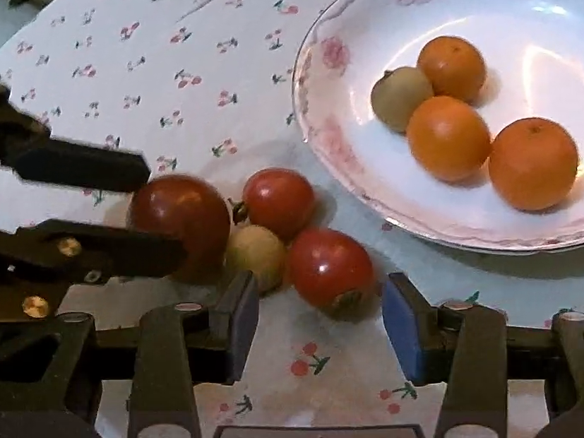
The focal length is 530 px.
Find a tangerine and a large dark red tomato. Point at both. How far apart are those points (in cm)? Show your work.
Tangerine: pixel (449, 135), depth ≈ 19.5 cm
Large dark red tomato: pixel (178, 206), depth ≈ 19.0 cm
Gap across the image ≈ 10.5 cm
Depth gap = 19.5 − 19.0 = 0.5 cm
Straight-line distance = √(gap across the image² + depth gap²) = √(10.5² + 0.5²) = 10.5 cm
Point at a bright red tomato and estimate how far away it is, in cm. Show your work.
Pixel: (327, 263)
Edge pixels: (301, 231), (356, 303)
Apparent span = √((356 − 301)² + (303 − 231)²) = 91 px
True span ≈ 3.3 cm
Depth = focal length × true span / apparent span = 530 × 3.3 / 91 = 19.2 cm
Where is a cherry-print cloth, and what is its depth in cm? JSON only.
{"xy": [167, 56], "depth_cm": 30.3}
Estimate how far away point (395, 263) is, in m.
0.201
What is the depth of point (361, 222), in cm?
21.5
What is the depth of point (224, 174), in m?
0.243
